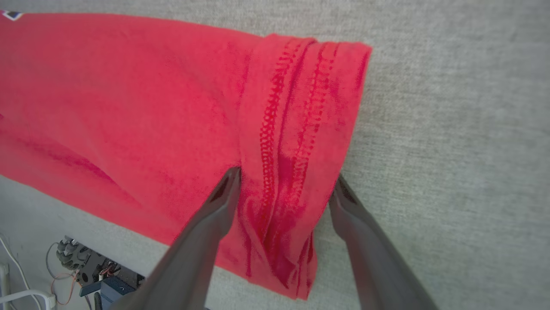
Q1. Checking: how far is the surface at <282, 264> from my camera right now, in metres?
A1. Approx. 0.108m

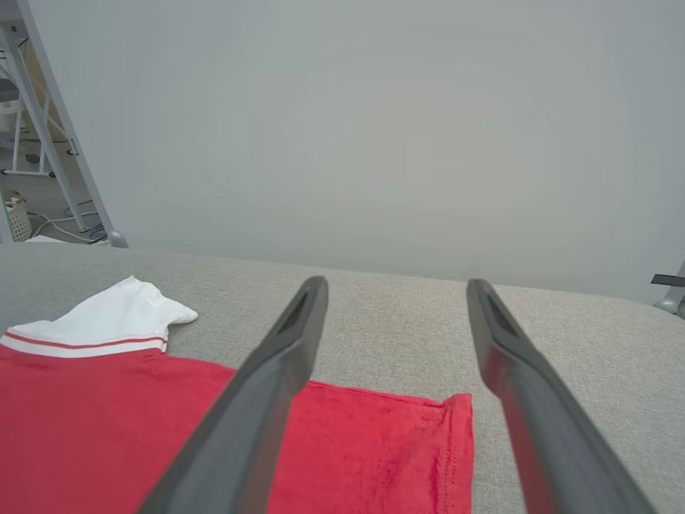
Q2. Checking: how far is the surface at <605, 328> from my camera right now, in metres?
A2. Approx. 0.354m

